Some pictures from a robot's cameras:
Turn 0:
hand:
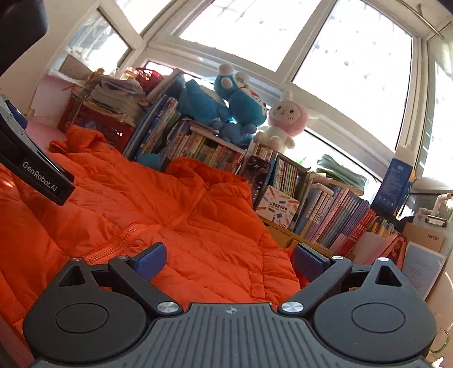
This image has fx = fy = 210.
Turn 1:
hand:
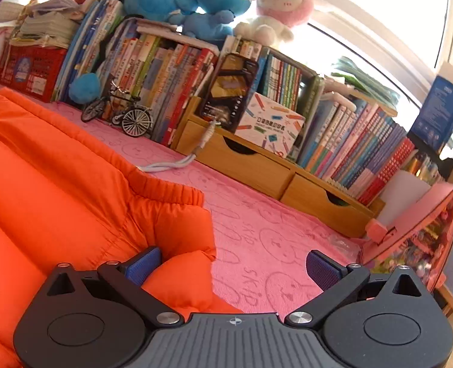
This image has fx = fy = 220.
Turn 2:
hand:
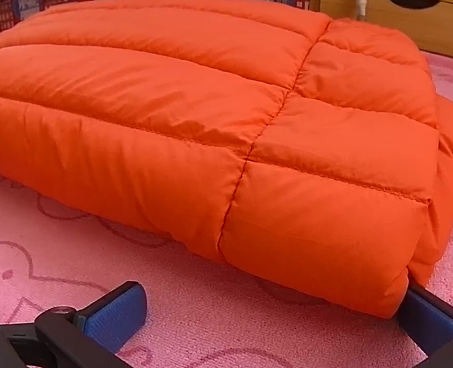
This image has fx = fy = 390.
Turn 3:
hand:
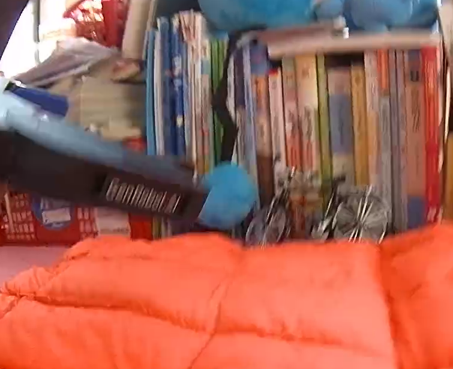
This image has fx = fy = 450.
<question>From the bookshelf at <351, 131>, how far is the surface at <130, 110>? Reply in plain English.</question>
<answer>I get 0.291 m.</answer>
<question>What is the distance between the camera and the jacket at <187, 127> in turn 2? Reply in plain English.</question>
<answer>The depth is 0.152 m.</answer>
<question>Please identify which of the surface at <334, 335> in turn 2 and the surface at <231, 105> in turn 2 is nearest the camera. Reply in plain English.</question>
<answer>The surface at <334, 335> in turn 2 sits closer.</answer>
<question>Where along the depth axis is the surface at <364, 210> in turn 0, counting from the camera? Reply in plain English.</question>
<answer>That's 0.663 m.</answer>
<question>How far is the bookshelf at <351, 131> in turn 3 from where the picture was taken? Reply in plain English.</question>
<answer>Looks like 0.525 m.</answer>
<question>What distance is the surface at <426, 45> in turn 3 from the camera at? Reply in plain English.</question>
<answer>The depth is 0.430 m.</answer>
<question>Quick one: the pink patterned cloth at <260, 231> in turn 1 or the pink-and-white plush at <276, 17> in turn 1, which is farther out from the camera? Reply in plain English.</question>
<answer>The pink-and-white plush.</answer>
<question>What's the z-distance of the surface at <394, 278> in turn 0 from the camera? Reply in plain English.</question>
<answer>I'd say 0.064 m.</answer>
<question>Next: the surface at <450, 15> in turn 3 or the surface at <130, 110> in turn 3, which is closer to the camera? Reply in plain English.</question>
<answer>The surface at <450, 15> in turn 3 is in front.</answer>
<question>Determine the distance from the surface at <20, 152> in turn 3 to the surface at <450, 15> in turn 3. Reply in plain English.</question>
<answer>I get 0.503 m.</answer>
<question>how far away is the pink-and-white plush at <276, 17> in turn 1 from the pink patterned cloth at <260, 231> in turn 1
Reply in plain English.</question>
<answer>Estimated: 0.494 m.</answer>
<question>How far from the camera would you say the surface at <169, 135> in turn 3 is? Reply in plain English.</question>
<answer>The camera is 0.570 m from the surface at <169, 135> in turn 3.</answer>
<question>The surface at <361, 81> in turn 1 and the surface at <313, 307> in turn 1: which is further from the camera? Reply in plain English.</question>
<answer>The surface at <361, 81> in turn 1 is the more distant one.</answer>
